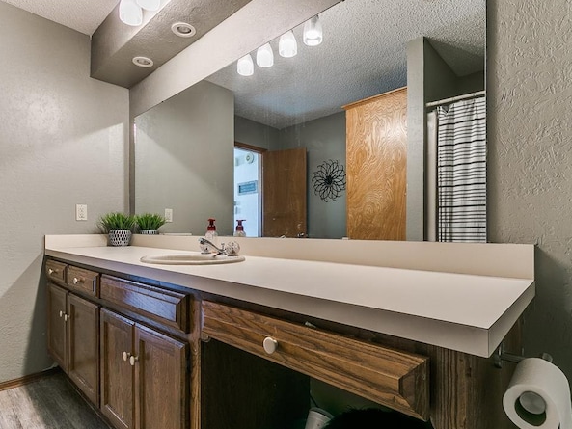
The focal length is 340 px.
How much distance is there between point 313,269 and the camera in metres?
1.06

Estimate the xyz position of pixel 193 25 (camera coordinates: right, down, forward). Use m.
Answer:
(-0.49, -1.00, 1.80)

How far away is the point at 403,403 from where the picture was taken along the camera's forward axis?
1.74ft

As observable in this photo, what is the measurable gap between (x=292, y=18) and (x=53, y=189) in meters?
1.76

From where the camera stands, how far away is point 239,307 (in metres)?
0.82

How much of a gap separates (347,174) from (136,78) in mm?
1836

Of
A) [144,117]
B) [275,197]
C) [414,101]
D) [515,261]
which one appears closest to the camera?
[515,261]

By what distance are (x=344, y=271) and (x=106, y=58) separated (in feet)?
6.67

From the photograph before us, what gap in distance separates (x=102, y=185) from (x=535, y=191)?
7.90 ft

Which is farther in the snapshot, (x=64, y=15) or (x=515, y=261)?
(x=64, y=15)

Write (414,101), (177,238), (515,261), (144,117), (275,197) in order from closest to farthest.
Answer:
(515,261)
(414,101)
(275,197)
(177,238)
(144,117)

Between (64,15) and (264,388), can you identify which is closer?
(264,388)

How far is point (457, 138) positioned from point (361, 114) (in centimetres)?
36

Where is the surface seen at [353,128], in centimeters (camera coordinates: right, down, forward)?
(25, -32, 127)

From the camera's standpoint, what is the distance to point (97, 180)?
2.31 meters

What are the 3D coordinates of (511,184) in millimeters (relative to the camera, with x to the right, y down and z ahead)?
(634, -83, 951)

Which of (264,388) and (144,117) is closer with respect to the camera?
(264,388)

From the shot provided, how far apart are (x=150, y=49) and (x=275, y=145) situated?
3.54 feet

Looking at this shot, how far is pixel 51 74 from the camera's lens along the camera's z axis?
2.15m

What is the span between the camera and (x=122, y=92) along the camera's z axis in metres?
2.47

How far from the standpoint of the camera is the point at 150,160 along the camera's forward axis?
234cm

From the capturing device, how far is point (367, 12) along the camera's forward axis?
1.24 meters

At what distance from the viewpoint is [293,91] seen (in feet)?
4.92
